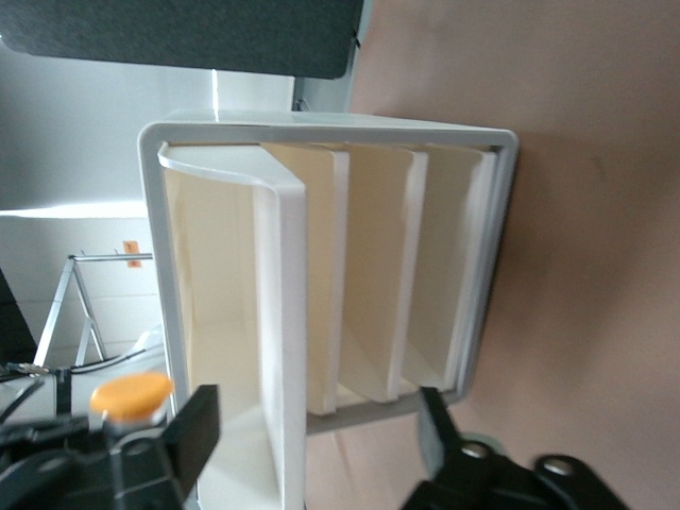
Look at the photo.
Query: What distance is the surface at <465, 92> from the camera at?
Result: Close to 41.8 centimeters.
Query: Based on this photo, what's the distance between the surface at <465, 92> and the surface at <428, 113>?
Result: Approximately 7.4 centimeters.
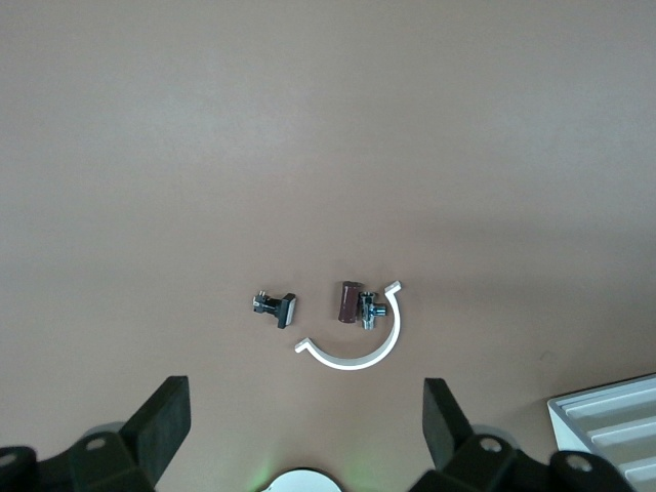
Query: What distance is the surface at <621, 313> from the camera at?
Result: Close to 62.4 centimeters.
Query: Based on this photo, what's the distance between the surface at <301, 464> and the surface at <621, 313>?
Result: Approximately 59.2 centimeters.
